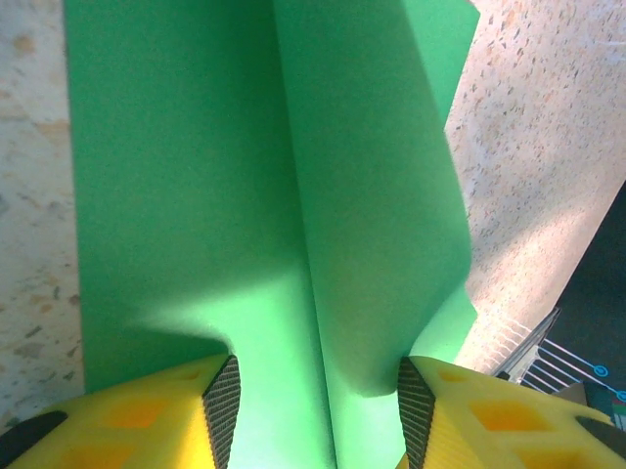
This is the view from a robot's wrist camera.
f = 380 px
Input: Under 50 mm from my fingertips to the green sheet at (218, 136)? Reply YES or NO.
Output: NO
